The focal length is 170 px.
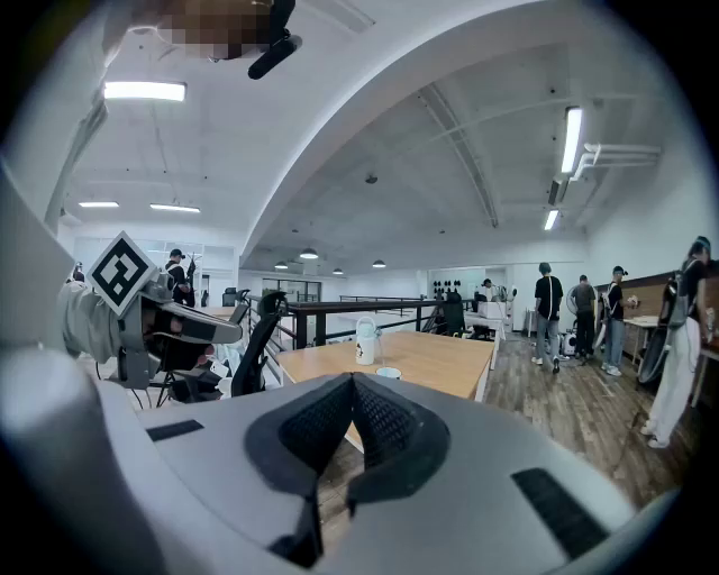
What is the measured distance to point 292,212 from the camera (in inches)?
169.19

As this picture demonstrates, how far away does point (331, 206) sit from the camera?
415.8cm

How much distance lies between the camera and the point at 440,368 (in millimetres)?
668

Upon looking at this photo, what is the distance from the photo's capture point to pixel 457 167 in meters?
2.54

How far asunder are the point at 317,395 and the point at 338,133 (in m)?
1.37

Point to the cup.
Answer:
[388, 373]

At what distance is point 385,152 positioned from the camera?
2438 millimetres

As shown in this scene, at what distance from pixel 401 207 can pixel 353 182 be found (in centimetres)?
155.5

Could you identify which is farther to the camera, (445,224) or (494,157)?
(445,224)

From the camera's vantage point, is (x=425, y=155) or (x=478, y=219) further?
(x=478, y=219)

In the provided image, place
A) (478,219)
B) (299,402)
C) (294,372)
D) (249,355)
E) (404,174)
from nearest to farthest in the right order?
(299,402), (294,372), (249,355), (404,174), (478,219)

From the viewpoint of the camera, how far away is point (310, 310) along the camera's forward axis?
1.07m

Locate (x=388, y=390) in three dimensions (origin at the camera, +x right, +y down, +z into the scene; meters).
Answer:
(0.017, 0.058, 0.087)

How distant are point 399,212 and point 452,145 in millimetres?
2552

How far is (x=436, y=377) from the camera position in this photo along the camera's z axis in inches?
23.19

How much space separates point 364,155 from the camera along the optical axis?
8.327 ft

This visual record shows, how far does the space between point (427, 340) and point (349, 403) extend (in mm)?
1211

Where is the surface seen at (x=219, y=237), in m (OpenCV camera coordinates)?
(-3.861, -1.440, 3.877)
